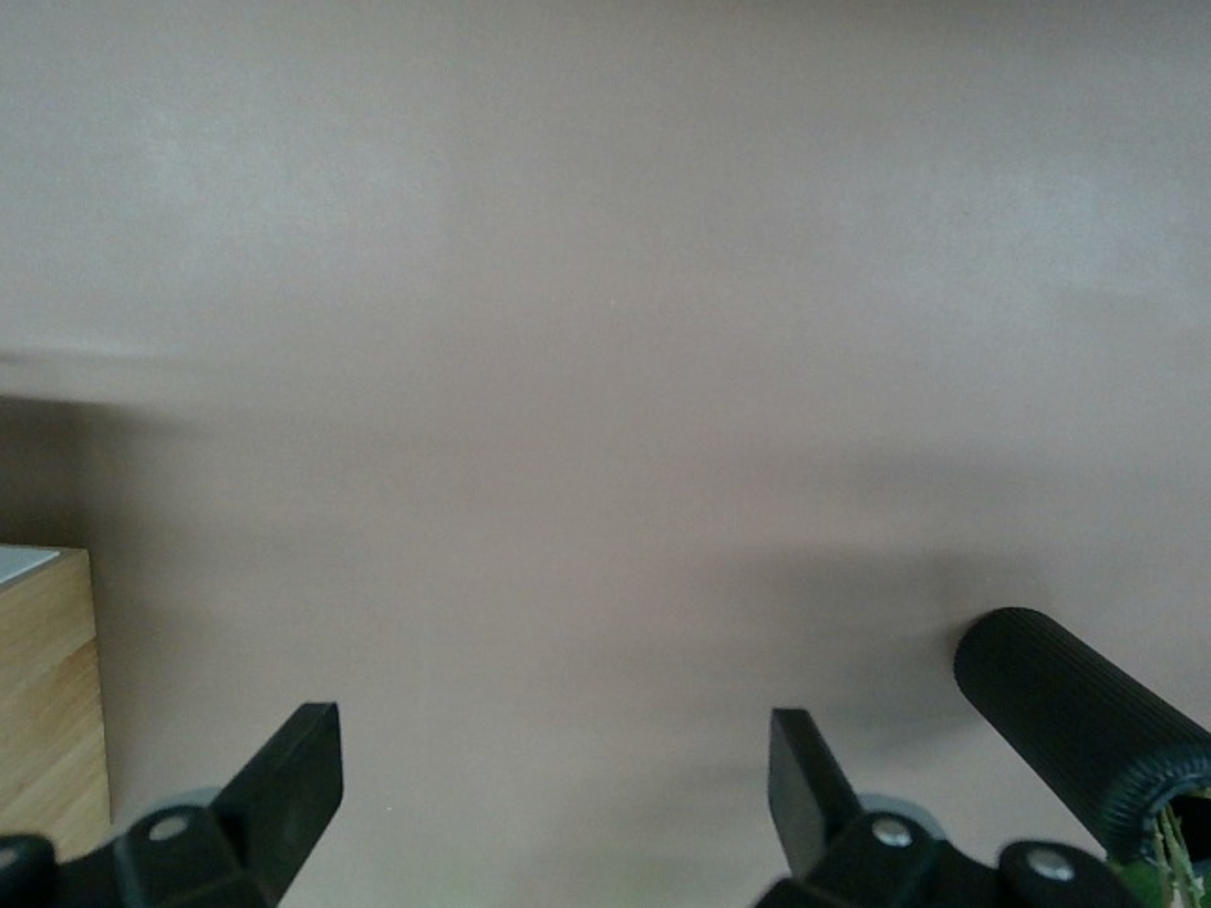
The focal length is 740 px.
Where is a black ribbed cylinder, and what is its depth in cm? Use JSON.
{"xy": [1111, 748], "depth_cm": 44.3}
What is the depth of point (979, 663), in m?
0.576
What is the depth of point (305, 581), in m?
0.580
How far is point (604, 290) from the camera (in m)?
0.535
